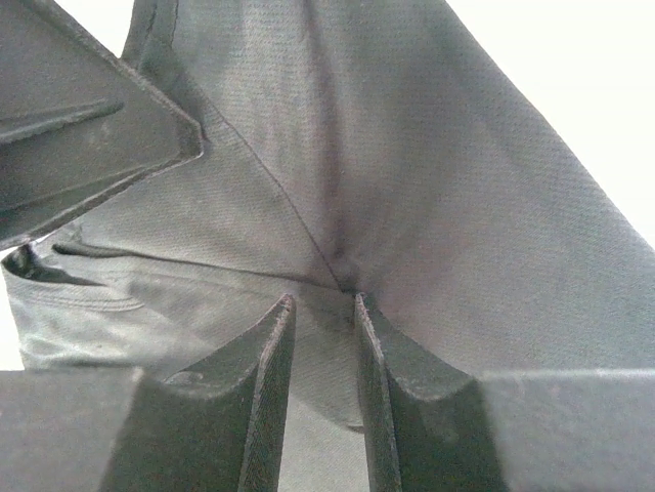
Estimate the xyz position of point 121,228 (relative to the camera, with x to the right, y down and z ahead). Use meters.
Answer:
(-0.096, -0.010, 0.186)

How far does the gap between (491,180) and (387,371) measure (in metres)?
0.078

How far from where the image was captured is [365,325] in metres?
0.111

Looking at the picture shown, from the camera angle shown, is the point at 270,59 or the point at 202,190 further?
the point at 202,190

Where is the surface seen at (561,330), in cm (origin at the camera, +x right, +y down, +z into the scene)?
(7.9, 2.7, 13.5)

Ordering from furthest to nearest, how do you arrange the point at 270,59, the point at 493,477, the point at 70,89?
the point at 270,59 → the point at 70,89 → the point at 493,477

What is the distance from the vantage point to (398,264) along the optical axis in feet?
0.481

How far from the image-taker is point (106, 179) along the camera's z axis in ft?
0.395

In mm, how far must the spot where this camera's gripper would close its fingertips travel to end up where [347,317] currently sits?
18

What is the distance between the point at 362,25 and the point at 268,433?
117 mm

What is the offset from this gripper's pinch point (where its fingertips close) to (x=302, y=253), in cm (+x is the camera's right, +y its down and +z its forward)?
(-0.9, -1.8, 0.8)

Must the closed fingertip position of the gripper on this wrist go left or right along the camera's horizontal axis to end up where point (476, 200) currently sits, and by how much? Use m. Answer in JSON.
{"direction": "right", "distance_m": 0.050}

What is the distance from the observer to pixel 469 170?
0.129 metres

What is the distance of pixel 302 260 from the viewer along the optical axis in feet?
0.521

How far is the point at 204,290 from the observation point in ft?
0.608

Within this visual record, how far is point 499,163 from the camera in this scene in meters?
0.125

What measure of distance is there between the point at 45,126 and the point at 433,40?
0.356ft

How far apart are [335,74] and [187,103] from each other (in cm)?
6.2

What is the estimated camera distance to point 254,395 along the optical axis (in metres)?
0.070

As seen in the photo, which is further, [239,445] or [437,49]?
[437,49]

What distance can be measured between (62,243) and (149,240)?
0.059 m

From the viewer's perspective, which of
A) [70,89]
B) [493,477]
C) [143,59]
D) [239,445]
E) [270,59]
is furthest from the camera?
[143,59]

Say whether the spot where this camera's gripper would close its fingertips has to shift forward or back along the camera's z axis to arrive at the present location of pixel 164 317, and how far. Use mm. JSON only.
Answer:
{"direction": "forward", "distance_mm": 51}

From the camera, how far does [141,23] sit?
14.8 cm

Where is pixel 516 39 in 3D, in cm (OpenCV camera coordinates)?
(5.4, -6.0, 11.3)

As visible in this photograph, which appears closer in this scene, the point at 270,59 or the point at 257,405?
the point at 257,405
